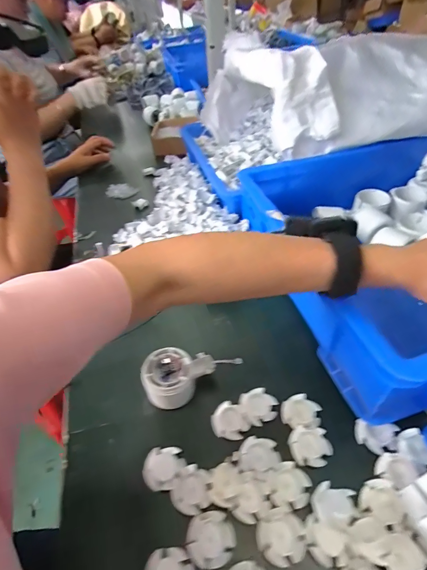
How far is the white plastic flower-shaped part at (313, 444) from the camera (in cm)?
34.3
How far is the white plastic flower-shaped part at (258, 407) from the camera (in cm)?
38.0
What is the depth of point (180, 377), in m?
0.361
